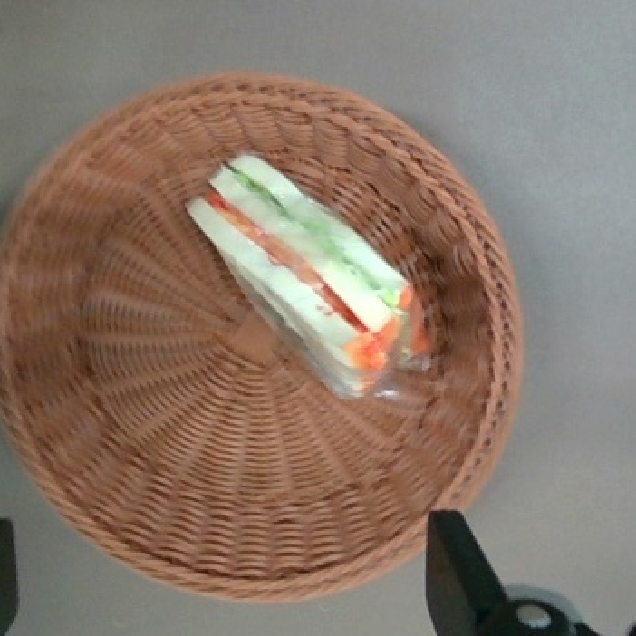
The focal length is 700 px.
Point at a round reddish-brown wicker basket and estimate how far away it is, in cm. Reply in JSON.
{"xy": [194, 457], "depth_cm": 43.5}
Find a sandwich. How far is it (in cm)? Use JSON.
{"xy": [307, 272], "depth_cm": 31.3}
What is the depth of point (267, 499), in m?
0.437
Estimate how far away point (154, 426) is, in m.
0.432
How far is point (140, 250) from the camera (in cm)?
41.6
